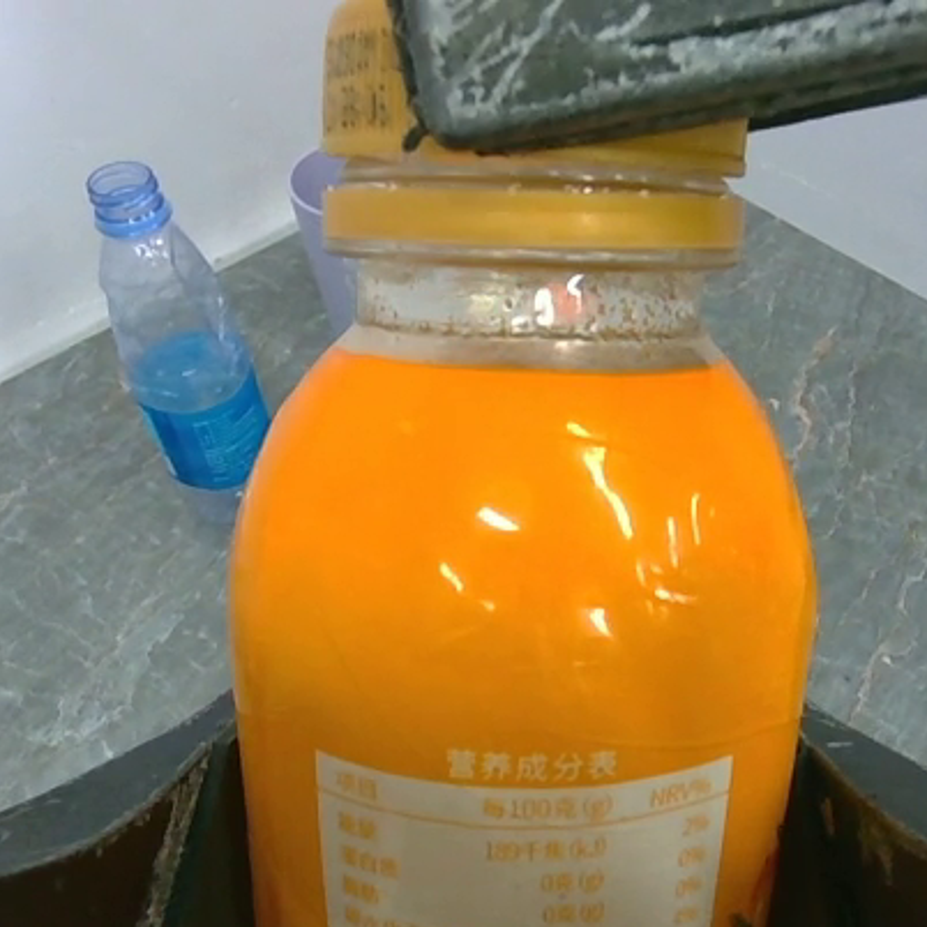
**what's the side-to-side gap from the fingers to the label at <483, 905>
Tell me briefly.**
0.002 m to the left, more or less.

**My fingers vs the bottle at <181, 347>: how far apart, left to right? Tell me briefly.**
Something like 0.167 m to the left.

**0.5 m forward along the gripper axis — would that still leave it short of the bottle at <181, 347>?**
Nope.

